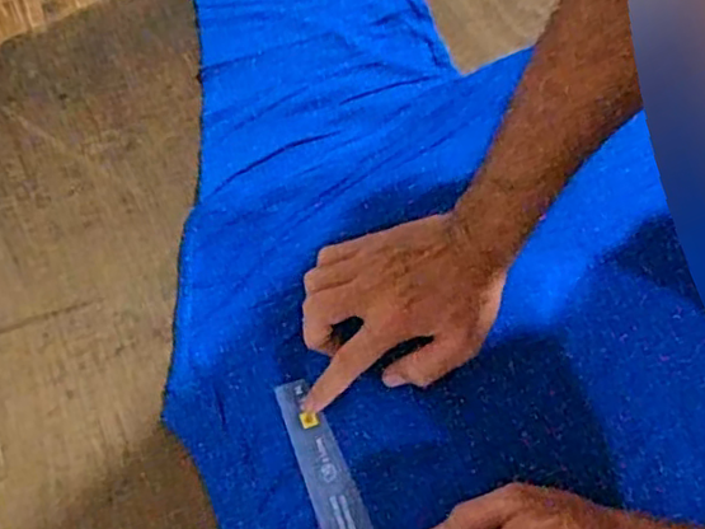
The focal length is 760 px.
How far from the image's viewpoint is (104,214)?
57.8cm

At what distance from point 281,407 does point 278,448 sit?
0.028 meters

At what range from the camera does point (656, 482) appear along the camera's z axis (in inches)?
19.33

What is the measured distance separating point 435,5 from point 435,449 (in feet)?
1.166

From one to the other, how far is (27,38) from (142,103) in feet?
0.369

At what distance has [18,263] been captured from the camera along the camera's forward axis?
1.856 feet

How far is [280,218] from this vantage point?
0.568 metres

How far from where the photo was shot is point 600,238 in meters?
0.545

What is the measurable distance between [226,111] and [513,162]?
0.238m

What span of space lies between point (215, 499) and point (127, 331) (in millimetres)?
133

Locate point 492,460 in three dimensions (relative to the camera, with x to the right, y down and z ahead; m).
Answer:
(0.096, 0.134, 0.514)

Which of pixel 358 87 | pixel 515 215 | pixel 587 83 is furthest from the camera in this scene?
pixel 358 87

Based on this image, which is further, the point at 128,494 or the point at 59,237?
the point at 59,237

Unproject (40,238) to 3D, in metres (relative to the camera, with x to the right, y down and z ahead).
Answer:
(-0.229, -0.019, 0.572)

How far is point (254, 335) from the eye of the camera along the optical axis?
0.539 meters

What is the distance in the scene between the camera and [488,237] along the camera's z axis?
0.492m

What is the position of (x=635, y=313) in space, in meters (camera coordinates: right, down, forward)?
(0.204, 0.035, 0.539)

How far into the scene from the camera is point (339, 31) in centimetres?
61.3

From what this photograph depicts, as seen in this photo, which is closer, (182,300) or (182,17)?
(182,300)

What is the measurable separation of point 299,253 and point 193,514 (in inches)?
7.66

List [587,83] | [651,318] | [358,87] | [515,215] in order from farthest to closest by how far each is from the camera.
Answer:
1. [358,87]
2. [651,318]
3. [515,215]
4. [587,83]

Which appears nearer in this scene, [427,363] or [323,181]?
[427,363]

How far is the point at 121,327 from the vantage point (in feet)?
1.793
